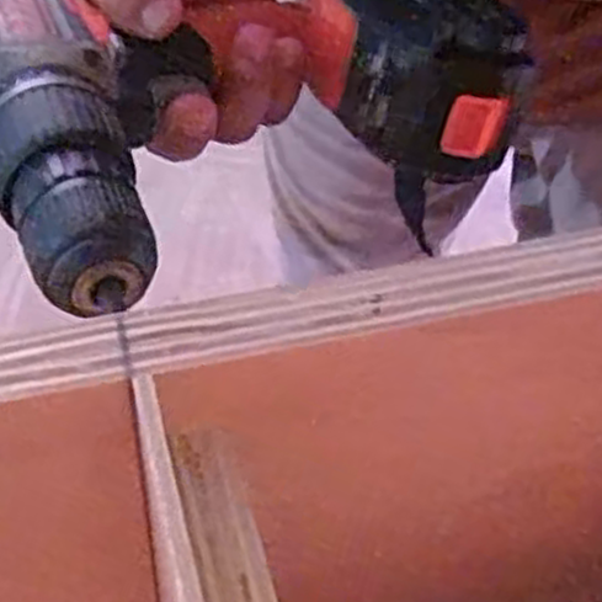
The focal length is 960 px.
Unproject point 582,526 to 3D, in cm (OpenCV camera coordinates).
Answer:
(9.3, 7.4, 33.2)

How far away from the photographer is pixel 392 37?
0.388m

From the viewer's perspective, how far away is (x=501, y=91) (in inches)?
15.15

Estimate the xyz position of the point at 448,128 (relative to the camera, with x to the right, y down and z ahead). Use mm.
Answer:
(61, -71, 393)

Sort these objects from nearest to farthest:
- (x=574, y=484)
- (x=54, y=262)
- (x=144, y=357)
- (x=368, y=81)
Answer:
(x=144, y=357)
(x=54, y=262)
(x=574, y=484)
(x=368, y=81)

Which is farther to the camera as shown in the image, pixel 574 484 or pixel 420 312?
pixel 574 484

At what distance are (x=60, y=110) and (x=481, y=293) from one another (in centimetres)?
16.2

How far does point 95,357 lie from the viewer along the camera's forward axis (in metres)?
0.197

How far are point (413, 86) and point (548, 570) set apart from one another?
0.186 m

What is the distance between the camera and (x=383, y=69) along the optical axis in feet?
1.267

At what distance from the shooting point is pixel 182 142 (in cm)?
35.6

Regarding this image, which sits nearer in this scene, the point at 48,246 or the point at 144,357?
the point at 144,357

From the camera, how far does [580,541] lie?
0.331m

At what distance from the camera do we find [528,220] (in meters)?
0.637

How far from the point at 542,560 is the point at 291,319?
16.9 cm

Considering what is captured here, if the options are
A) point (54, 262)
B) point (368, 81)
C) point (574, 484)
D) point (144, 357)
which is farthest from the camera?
point (368, 81)

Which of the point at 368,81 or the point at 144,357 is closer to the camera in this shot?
the point at 144,357

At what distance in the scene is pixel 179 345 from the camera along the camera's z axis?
0.200m

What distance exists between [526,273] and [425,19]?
0.676ft

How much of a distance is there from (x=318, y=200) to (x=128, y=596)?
402 mm

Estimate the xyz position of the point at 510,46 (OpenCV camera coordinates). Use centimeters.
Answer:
(8.5, -10.3, 38.3)

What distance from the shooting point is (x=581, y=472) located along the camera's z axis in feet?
1.107
